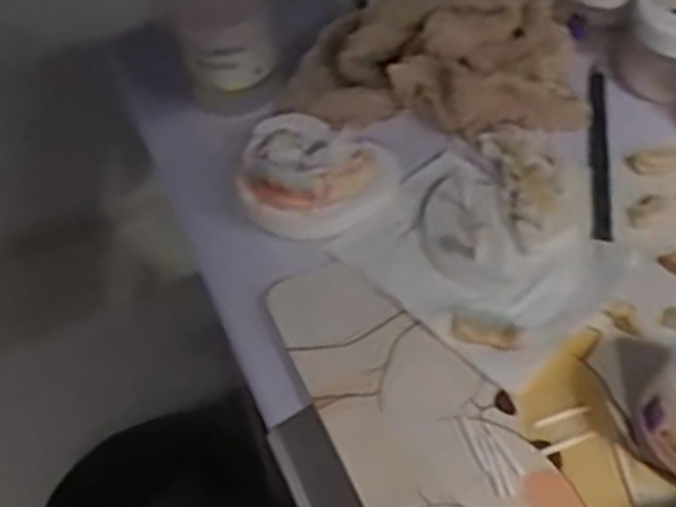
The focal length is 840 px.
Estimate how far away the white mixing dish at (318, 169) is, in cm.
41.8
